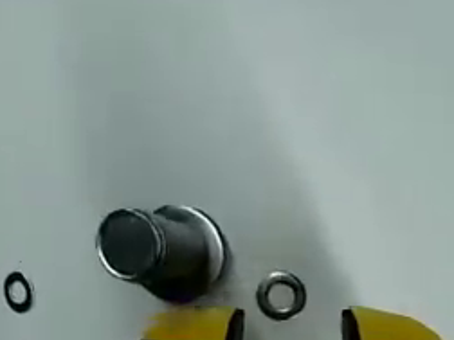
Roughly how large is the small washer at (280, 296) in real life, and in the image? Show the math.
Physical size ≈ 2.0 cm
Opposite edges: (256, 296), (305, 296)
Size in pixels = 305 - 256 = 49 px
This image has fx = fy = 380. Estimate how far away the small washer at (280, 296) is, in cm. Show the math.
Depth = focal length · physical size / size in pixels = 380 · 2.0 / 49 = 15.5 cm
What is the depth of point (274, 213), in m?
0.155
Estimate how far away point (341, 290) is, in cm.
14.5
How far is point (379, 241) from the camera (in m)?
0.151
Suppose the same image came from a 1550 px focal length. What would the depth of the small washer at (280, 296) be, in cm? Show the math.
Depth = focal length · physical size / size in pixels = 1550 · 2.0 / 49 = 63.3 cm
